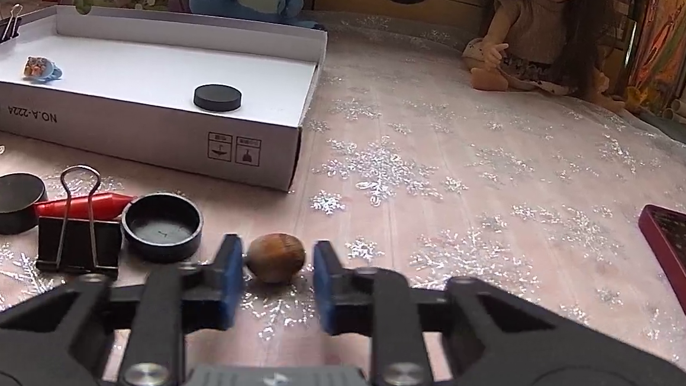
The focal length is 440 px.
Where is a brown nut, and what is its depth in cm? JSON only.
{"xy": [275, 257], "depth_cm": 15.6}
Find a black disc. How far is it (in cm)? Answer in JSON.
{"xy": [218, 97], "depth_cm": 29.6}
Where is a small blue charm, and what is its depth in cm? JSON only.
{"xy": [41, 68], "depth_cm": 30.2}
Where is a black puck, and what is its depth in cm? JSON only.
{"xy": [12, 203], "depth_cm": 16.3}
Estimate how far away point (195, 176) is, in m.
0.221
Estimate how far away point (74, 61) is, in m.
0.359
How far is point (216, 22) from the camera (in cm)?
41.3
